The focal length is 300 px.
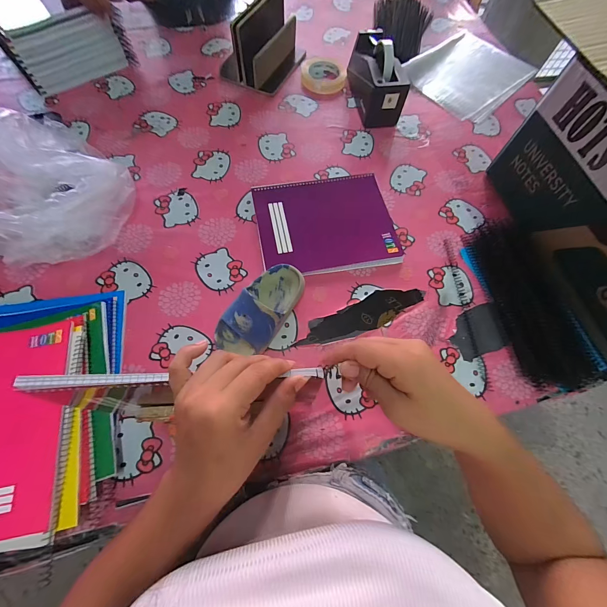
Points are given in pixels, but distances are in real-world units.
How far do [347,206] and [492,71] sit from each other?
0.638 meters

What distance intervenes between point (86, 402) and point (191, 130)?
0.572 m

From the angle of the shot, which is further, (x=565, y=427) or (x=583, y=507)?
(x=565, y=427)

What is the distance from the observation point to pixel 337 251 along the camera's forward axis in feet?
1.759

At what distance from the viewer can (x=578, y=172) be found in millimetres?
459

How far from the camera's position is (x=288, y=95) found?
2.324ft

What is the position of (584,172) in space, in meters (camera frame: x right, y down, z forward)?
(0.428, -0.200, 0.450)

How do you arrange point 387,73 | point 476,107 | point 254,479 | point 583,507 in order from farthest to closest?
point 583,507 > point 476,107 > point 387,73 > point 254,479

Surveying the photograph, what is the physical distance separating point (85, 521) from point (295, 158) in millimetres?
685

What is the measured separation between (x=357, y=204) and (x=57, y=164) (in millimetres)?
513

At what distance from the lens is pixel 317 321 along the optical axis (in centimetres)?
48.9

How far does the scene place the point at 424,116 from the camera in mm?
701

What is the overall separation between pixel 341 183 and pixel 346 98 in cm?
28.1

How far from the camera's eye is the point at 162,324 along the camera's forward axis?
0.474 meters

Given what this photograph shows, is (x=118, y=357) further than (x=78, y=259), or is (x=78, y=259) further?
(x=78, y=259)

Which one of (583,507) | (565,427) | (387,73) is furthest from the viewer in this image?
(565,427)

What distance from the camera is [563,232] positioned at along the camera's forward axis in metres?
0.492

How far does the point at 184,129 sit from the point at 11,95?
0.427 metres

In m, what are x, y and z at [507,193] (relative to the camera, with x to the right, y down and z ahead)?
(0.401, -0.217, 0.581)

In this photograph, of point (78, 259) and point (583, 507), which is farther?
point (583, 507)

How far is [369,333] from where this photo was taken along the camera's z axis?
1.596ft

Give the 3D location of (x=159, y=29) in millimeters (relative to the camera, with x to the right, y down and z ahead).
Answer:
(-384, -732, 791)

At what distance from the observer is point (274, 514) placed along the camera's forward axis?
10.71 inches
